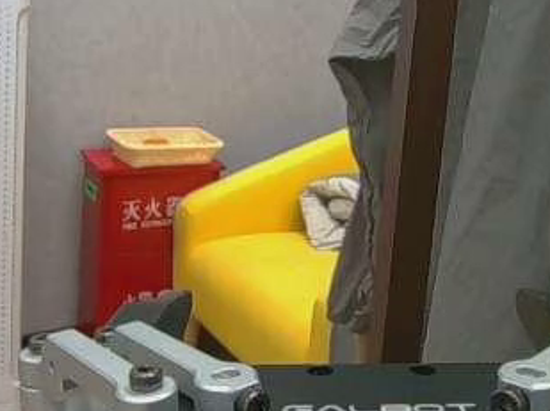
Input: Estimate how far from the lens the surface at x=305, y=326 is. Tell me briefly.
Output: It's 156.1 centimeters away.
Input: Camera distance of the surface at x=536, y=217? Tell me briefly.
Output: It's roughly 46.9 centimeters from the lens.
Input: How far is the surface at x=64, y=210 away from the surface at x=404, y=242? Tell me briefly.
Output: Just about 159.0 centimeters.
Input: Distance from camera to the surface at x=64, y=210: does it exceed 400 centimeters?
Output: No
